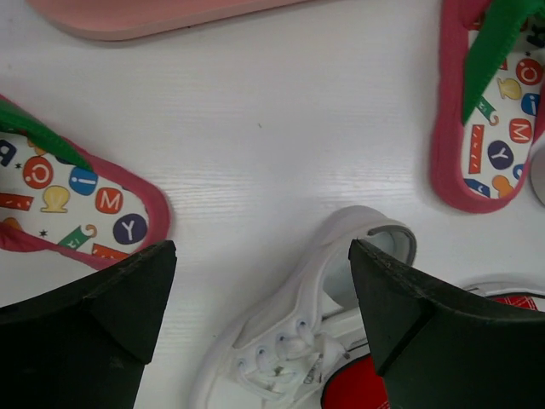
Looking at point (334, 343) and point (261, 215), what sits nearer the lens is point (334, 343).
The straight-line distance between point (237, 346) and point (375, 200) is 18.0 centimetres.
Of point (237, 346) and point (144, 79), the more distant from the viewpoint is point (144, 79).
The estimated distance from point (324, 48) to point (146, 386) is 35.2 centimetres.
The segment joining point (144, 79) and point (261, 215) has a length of 16.5 centimetres.
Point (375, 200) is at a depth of 31.8 centimetres.
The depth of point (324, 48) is 31.9 centimetres.
